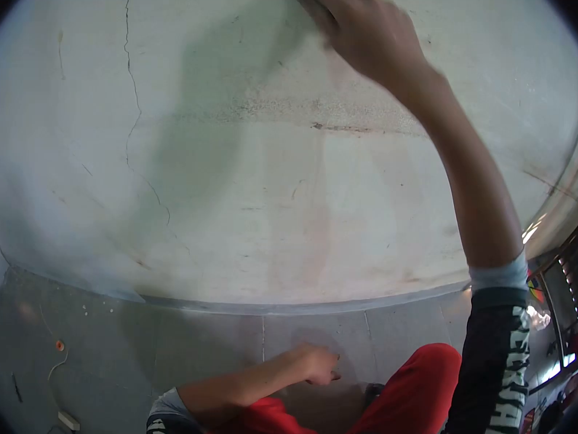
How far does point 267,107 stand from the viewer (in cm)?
26.3

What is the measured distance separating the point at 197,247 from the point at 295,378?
34.0 cm

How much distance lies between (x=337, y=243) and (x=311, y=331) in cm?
44.0

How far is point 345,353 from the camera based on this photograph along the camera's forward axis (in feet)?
2.236

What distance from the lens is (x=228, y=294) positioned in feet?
2.130

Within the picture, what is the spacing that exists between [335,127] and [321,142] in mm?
30

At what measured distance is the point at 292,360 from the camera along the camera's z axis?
0.290 m

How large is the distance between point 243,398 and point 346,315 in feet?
2.047

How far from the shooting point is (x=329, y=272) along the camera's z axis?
1.860 feet

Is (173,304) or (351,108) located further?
(173,304)

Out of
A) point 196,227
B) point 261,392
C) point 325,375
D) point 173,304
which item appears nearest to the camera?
point 261,392

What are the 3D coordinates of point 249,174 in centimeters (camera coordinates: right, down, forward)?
(-6.1, -6.6, 33.9)

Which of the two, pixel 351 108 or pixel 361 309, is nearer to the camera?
pixel 351 108

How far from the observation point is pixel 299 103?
26.1 centimetres

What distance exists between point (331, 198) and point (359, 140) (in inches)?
4.61

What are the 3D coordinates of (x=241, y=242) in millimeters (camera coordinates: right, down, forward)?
(-98, 54, 460)

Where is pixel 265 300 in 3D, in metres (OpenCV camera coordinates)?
(-0.076, 0.274, 0.694)

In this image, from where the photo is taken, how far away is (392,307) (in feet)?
2.639

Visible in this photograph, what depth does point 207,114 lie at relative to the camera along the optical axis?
0.261 m

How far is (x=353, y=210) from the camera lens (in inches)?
16.16

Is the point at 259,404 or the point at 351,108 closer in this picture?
the point at 351,108

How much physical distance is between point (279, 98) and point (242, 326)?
73.9 centimetres

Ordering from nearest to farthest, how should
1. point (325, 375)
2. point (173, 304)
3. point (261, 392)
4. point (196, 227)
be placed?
1. point (261, 392)
2. point (325, 375)
3. point (196, 227)
4. point (173, 304)
